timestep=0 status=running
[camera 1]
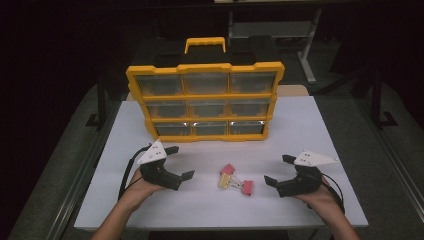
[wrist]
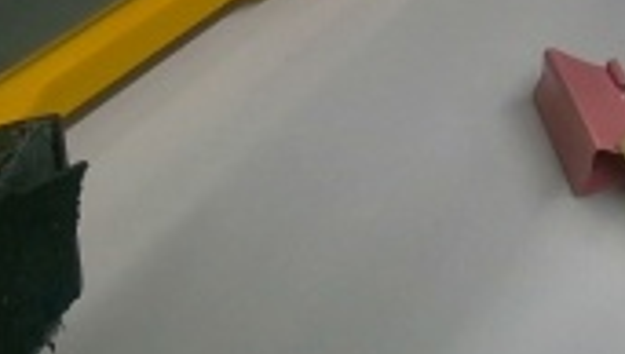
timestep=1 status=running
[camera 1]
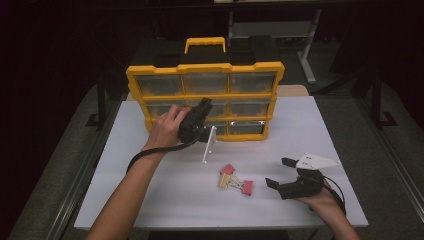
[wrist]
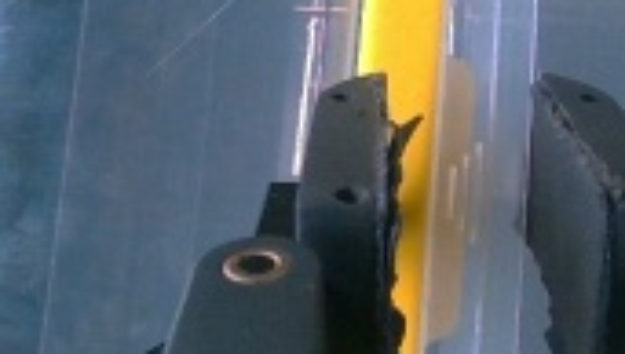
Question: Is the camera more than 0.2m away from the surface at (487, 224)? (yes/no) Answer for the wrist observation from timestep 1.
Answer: No

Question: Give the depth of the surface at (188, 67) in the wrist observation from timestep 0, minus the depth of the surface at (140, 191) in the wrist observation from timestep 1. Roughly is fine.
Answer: 0.13m

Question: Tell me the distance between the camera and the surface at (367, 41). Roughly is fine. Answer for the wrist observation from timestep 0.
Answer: 0.26m

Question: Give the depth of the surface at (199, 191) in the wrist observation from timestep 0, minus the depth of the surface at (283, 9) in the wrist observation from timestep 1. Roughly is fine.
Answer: 0.10m

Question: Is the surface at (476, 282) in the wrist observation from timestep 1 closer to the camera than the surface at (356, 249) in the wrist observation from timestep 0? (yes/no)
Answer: Yes

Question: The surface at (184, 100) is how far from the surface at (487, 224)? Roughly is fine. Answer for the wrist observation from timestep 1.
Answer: 0.06m

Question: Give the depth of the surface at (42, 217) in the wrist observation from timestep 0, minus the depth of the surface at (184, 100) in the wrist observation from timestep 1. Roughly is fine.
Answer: -0.04m

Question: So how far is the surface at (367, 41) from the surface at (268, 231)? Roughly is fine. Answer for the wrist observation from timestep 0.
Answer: 0.08m

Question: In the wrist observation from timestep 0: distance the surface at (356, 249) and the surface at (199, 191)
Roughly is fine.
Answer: 0.05m

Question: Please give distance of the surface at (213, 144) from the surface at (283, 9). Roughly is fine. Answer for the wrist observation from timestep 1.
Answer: 0.03m

